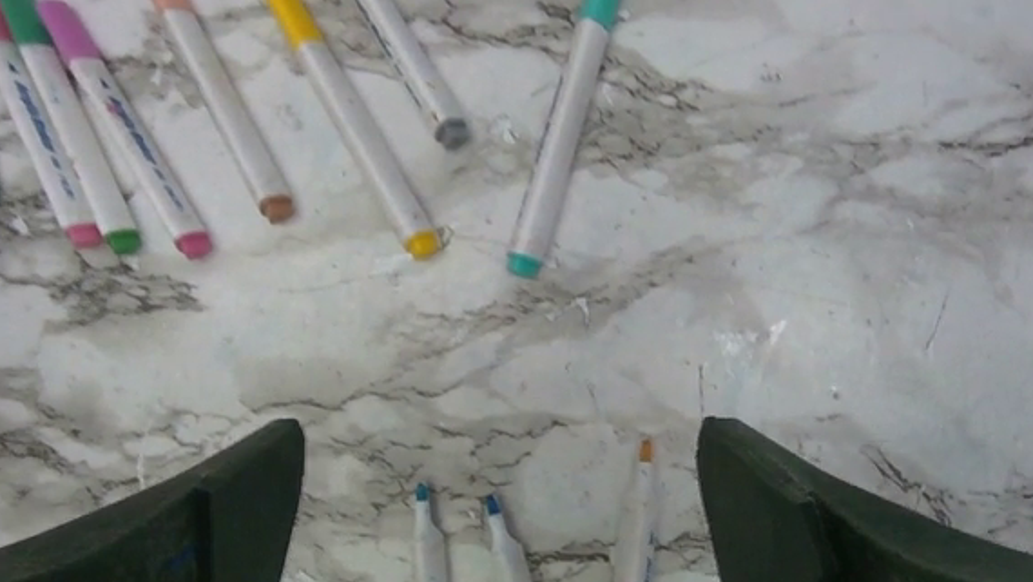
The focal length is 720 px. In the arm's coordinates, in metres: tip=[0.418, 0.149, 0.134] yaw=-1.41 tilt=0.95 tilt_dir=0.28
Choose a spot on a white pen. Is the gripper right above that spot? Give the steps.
White pen: pixel (78, 49)
Going straight down, the gripper lands at: (564, 412)
Offset right in the image ≈ -0.192 m
Offset up in the image ≈ 0.146 m
Image right, in the arm's axes = (cos(yaw), sin(yaw)) = (cos(-1.41), sin(-1.41)) = (0.160, -0.987)
Image up, in the arm's axes = (-sin(yaw), cos(yaw)) = (0.987, 0.160)
Move = offset right × image right + offset up × image up = -0.192 × (0.160, -0.987) + 0.146 × (0.987, 0.160) = (0.113, 0.213) m
Goal = tip + move = (0.418, 0.149) + (0.113, 0.213) = (0.531, 0.362) m
Length of the move = √(0.113² + 0.213²) = 0.241 m
Lined up (within 0.02 m)? 0.241 ≥ 0.02, so no
